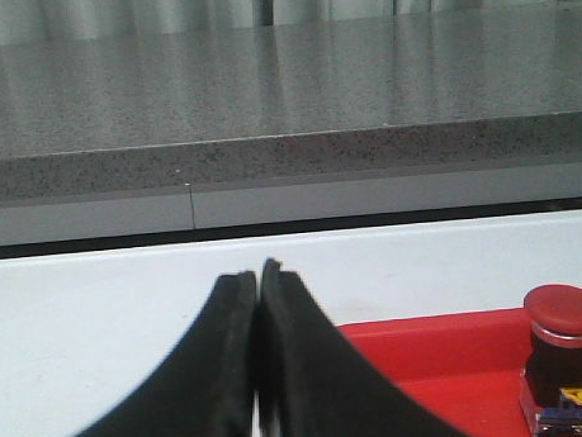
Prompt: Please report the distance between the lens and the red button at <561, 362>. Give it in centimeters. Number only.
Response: 33.8

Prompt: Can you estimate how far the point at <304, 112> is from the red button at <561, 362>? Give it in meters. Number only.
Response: 0.339

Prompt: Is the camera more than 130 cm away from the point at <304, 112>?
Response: No.

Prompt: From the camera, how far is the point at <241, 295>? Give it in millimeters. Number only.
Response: 111

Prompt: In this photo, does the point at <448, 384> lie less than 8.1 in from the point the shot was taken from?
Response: No.

